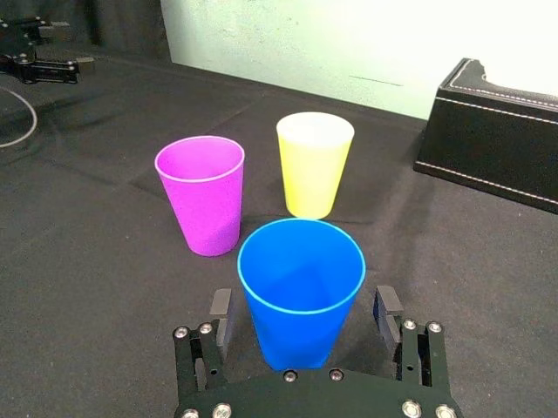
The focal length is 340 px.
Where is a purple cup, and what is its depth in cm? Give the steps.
Pixel: (200, 169)
Opposite edges: (199, 136), (199, 254)
Size in pixels = 254 - 136 = 118 px
Actual size: about 9.5 cm
Distance = focal length * actual size / size in pixels = 340 * 9.5 / 118 = 27.4 cm
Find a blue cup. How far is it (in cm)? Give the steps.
Pixel: (301, 266)
Opposite edges: (287, 218), (327, 355)
Size in pixels = sqrt((327 - 287)^2 + (355 - 218)^2) = 143 px
Actual size: about 8.1 cm
Distance = focal length * actual size / size in pixels = 340 * 8.1 / 143 = 19.3 cm
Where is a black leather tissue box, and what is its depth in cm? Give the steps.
Pixel: (491, 138)
Opposite edges: (485, 190), (516, 90)
Size in pixels = sqrt((516 - 485)^2 + (190 - 90)^2) = 105 px
Actual size: about 9.9 cm
Distance = focal length * actual size / size in pixels = 340 * 9.9 / 105 = 32.1 cm
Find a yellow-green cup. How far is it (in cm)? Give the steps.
Pixel: (312, 191)
Opposite edges: (282, 165), (343, 165)
Size in pixels = 343 - 282 = 61 px
Actual size: about 5.1 cm
Distance = focal length * actual size / size in pixels = 340 * 5.1 / 61 = 28.4 cm
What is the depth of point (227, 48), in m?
0.919
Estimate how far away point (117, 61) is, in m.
0.691
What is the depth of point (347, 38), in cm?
73.8
